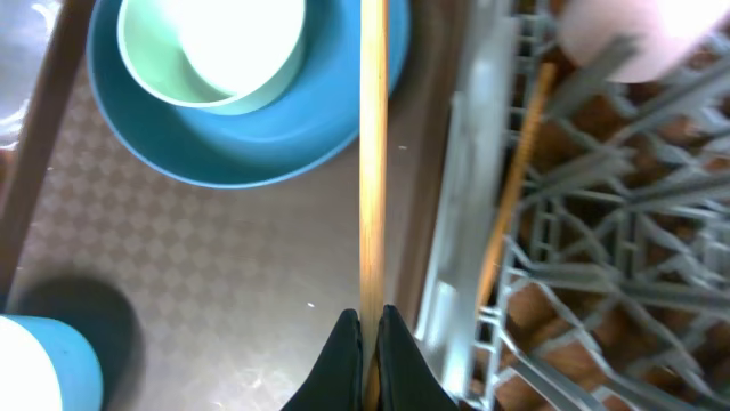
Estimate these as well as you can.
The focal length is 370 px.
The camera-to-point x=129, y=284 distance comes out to 26.1 centimetres.
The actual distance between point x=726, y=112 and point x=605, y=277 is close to 17.7 centimetres.
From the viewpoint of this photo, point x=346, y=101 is 26.3 centimetres away.
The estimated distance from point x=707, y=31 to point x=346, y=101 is 20.1 centimetres.
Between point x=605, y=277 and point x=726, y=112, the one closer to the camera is point x=605, y=277.
